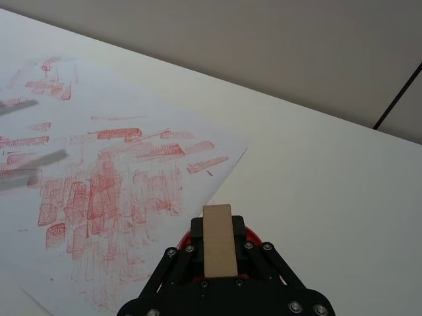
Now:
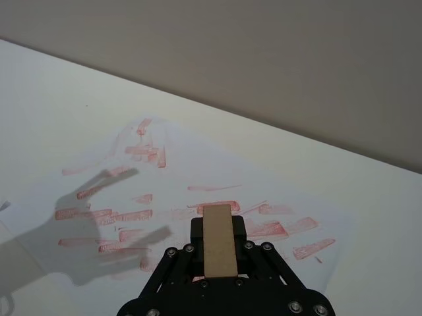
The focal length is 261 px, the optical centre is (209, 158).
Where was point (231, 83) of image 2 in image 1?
[143, 21]
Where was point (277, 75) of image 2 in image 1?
[184, 10]
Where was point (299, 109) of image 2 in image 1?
[209, 48]
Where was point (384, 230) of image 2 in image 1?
[273, 150]
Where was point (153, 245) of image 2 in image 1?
[46, 166]
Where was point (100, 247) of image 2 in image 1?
out of view
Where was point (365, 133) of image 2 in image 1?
[266, 71]
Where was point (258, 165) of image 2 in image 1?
[166, 99]
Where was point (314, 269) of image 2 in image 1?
[204, 181]
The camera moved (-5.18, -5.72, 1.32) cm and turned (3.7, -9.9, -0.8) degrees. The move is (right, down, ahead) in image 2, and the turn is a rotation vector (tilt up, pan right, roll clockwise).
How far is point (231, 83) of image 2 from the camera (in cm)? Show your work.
In image 1: (143, 21)
Lens distortion: small
Corrected for the turn = (143, 21) rotated by (-3.7, 9.9, 0.8) degrees = (192, 45)
Shift in x = 192 - 231 = -39 px
Pixels from centre = 192 - 209 = -17 px
Depth = (focal length * move right - pixels from centre * move ahead) / shift = (261 * (-5.18) - (-17) * 1.32) / (-39) = (-1351.98 - (-22.44)) / (-39) = -1329.54 / (-39) = 34.1 cm
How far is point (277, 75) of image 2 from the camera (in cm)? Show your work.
In image 1: (184, 10)
Lens distortion: small
Corrected for the turn = (184, 10) rotated by (-3.7, 9.9, 0.8) degrees = (231, 32)
Shift in x = 231 - 277 = -46 px
Pixels from centre = 231 - 209 = 22 px
Depth = (focal length * move right - pixels from centre * move ahead) / shift = (261 * (-5.18) - 22 * 1.32) / (-46) = (-1351.98 - 29.04) / (-46) = -1381.02 / (-46) = 30.0 cm
